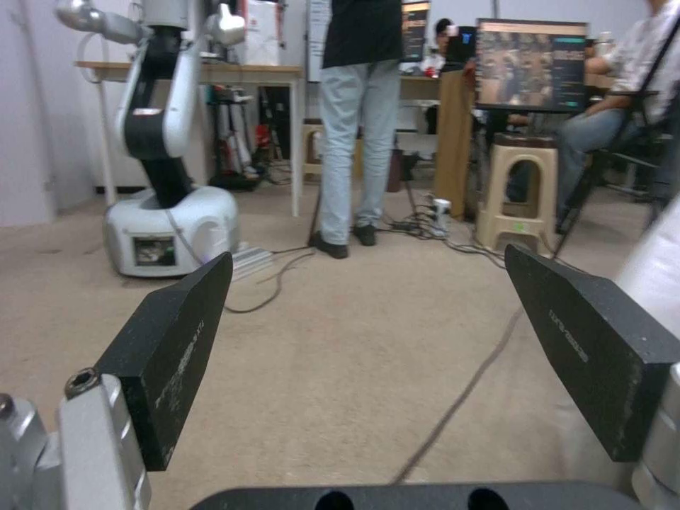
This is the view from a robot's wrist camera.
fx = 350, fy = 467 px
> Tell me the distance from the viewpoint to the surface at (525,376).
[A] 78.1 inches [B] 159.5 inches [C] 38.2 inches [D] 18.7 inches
C
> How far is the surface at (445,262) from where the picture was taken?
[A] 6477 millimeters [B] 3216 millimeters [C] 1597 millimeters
C
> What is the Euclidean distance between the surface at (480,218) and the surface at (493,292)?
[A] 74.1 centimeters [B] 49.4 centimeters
B
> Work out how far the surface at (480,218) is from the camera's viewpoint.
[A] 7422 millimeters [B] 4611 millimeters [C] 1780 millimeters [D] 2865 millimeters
C
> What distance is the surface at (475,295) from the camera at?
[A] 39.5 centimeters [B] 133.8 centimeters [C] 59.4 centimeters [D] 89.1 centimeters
B
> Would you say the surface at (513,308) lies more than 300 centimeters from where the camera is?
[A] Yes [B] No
B
